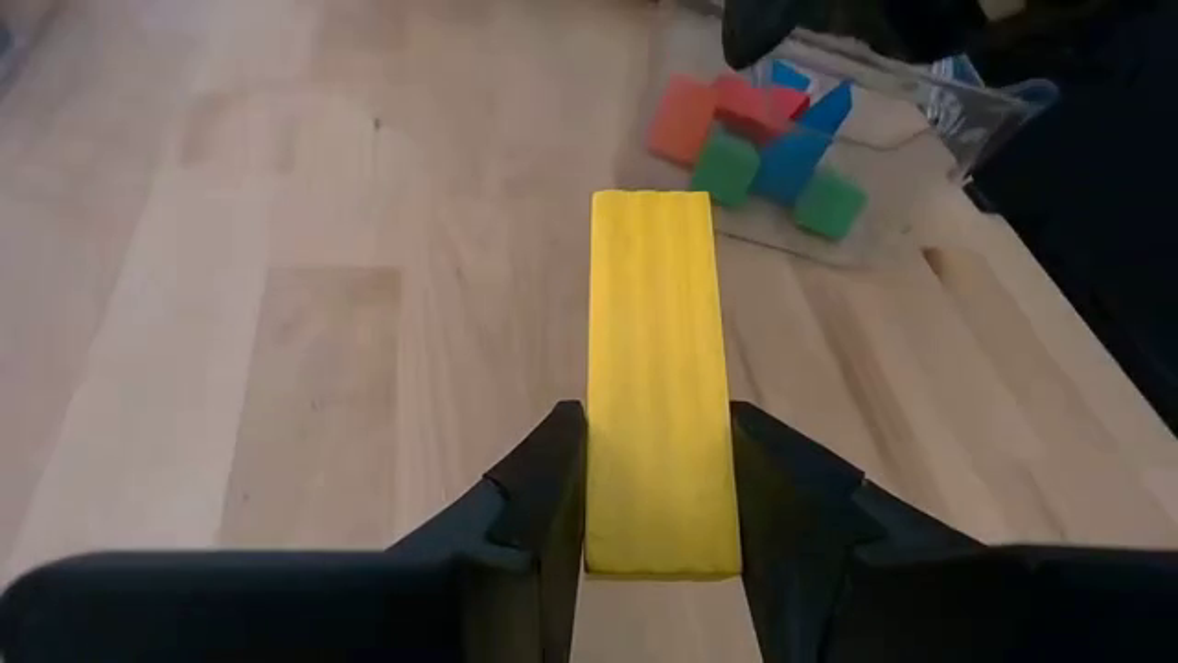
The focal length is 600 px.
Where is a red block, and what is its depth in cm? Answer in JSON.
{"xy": [681, 126], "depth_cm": 32.4}
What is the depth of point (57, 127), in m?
0.238
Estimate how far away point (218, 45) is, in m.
0.294
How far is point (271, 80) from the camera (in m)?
0.288
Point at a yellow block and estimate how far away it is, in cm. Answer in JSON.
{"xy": [659, 498], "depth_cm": 9.2}
